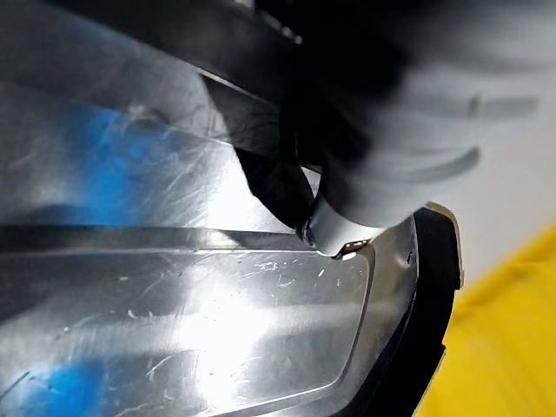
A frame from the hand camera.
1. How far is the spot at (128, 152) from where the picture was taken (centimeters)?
Approximately 11.0cm.
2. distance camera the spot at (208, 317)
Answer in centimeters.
Approximately 13.9cm.
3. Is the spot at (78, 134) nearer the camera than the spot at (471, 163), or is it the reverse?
The spot at (471, 163).
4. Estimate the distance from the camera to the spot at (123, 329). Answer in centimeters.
Approximately 12.1cm.
